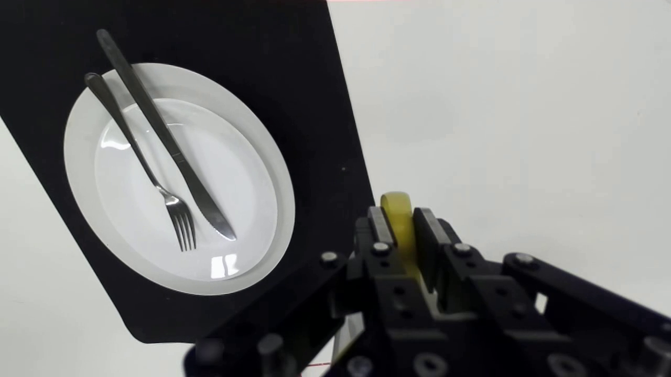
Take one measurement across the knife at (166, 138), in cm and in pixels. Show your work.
Physical size ≈ 21.3 cm
Endpoints: (99, 30), (228, 239)
Size in pixels = √((228 − 99)² + (239 − 30)²) = 246 px
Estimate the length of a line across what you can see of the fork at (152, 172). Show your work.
Physical size ≈ 18.2 cm
Endpoints: (95, 73), (195, 247)
Size in pixels = √((195 − 95)² + (247 − 73)²) = 201 px
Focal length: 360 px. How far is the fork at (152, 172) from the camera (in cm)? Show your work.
Depth = focal length × physical size / size in pixels = 360 × 18.2 / 201 = 32.6 cm
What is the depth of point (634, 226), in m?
0.30
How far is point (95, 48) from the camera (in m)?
0.33
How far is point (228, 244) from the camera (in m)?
0.37
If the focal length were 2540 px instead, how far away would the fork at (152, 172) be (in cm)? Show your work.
Depth = focal length × physical size / size in pixels = 2540 × 18.2 / 201 = 230.0 cm
